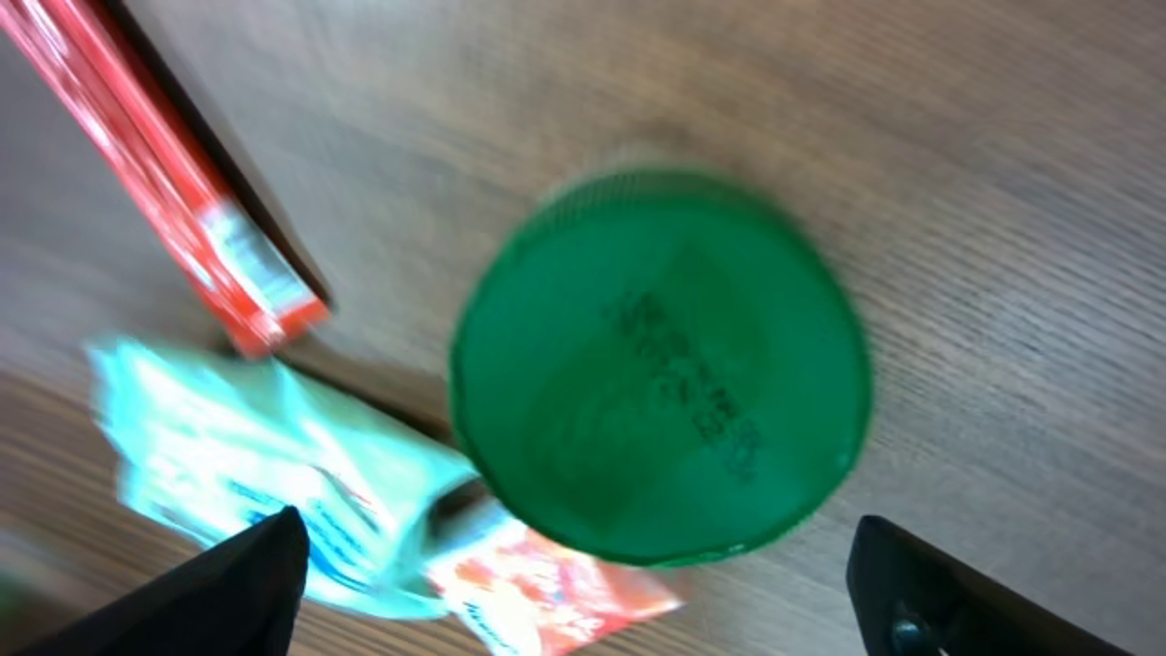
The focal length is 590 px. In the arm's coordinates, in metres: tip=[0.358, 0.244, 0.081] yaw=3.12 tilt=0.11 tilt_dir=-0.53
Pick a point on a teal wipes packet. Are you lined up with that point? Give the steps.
Teal wipes packet: at (241, 438)
Where the gripper would land: (607, 333)
Gap right in the picture ≈ -0.110 m
Gap up in the picture ≈ -0.032 m
Picture right, in the arm's axes = (cos(yaw), sin(yaw)) = (cos(3.12), sin(3.12)) = (-1.000, 0.022)
Picture up, in the arm's axes = (-sin(yaw), cos(yaw)) = (-0.022, -1.000)
Move = gap right × picture right + gap up × picture up = -0.110 × (-1.000, 0.022) + (-0.032) × (-0.022, -1.000) = (0.111, 0.030) m
Goal = tip + move = (0.358, 0.244) + (0.111, 0.030) = (0.469, 0.274) m
Distance to move = √(0.111² + 0.030²) = 0.115 m
Lined up (within 0.02 m)? 0.115 ≥ 0.02, so no
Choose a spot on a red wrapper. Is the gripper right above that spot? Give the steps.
Red wrapper: at (265, 303)
Where the gripper would land: (607, 333)
Gap right in the picture ≈ -0.104 m
Gap up in the picture ≈ 0.008 m
Picture right, in the arm's axes = (cos(yaw), sin(yaw)) = (cos(3.12), sin(3.12)) = (-1.000, 0.022)
Picture up, in the arm's axes = (-sin(yaw), cos(yaw)) = (-0.022, -1.000)
Move = gap right × picture right + gap up × picture up = -0.104 × (-1.000, 0.022) + 0.008 × (-0.022, -1.000) = (0.104, -0.010) m
Goal = tip + move = (0.358, 0.244) + (0.104, -0.010) = (0.462, 0.234) m
Distance to move = √(0.104² + (-0.010)²) = 0.104 m
Lined up (within 0.02 m)? 0.104 ≥ 0.02, so no
